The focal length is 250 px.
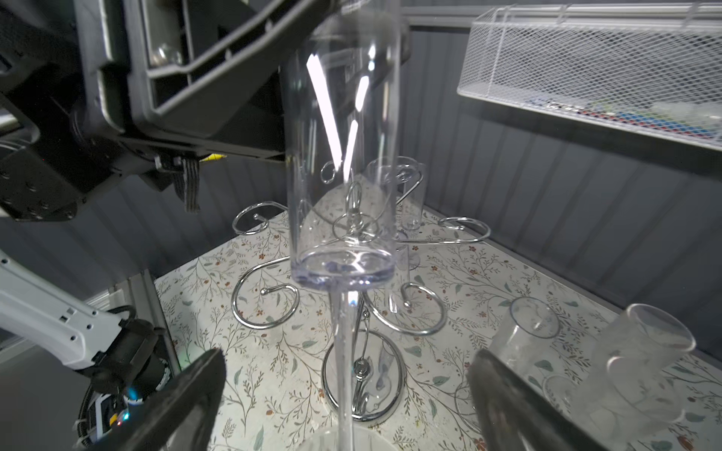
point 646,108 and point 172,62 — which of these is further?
point 646,108

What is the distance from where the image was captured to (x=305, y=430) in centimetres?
40.2

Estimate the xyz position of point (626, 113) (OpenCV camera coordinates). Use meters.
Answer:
(0.385, -0.137, 0.348)

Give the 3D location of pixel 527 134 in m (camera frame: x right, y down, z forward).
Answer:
(0.383, -0.170, 0.536)

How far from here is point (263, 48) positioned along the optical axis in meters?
0.08

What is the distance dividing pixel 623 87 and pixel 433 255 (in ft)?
1.42

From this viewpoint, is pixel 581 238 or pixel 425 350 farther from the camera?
pixel 581 238

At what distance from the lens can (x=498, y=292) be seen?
565 millimetres

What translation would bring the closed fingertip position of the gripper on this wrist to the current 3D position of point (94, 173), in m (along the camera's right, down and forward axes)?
(-0.167, -0.079, 0.073)

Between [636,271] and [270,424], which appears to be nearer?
[270,424]

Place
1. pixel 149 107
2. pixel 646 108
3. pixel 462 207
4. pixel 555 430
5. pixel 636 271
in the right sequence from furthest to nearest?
1. pixel 462 207
2. pixel 636 271
3. pixel 646 108
4. pixel 149 107
5. pixel 555 430

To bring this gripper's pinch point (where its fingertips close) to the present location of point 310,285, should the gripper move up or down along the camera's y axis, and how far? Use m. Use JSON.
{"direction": "up", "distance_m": 0.027}

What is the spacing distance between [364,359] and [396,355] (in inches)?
2.46

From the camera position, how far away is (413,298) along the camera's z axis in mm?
567

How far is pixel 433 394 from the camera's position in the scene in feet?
1.40

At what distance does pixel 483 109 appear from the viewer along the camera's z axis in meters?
0.58

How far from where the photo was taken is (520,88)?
418mm

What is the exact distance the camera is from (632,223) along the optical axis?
1.540 feet

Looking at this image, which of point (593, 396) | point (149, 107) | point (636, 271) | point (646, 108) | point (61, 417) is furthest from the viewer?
point (636, 271)

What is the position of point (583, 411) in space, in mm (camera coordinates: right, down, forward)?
(264, 201, 283)

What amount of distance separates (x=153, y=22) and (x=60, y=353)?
0.47 meters

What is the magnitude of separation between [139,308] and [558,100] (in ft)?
2.98

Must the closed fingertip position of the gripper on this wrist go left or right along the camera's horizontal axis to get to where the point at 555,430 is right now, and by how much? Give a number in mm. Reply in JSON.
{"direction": "right", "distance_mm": 52}

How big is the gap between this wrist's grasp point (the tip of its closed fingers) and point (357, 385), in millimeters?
401

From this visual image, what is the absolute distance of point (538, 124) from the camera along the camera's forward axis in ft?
1.69

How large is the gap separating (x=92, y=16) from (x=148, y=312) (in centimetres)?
66.4

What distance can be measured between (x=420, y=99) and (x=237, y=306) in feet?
2.23
